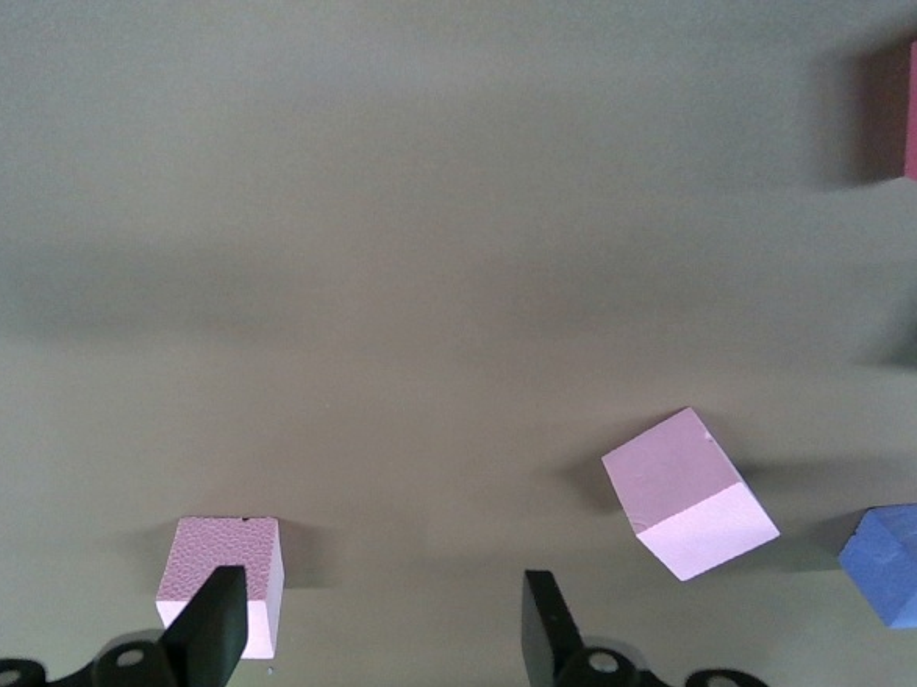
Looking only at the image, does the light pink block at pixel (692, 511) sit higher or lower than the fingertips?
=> higher
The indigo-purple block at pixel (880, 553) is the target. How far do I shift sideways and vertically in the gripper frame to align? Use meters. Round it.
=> right by 0.33 m and down by 0.08 m
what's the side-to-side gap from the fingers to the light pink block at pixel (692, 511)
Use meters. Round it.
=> right by 0.15 m
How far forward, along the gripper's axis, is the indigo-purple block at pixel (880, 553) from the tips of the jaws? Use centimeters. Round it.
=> approximately 24 cm
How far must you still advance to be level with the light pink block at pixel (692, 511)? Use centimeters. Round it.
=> approximately 15 cm
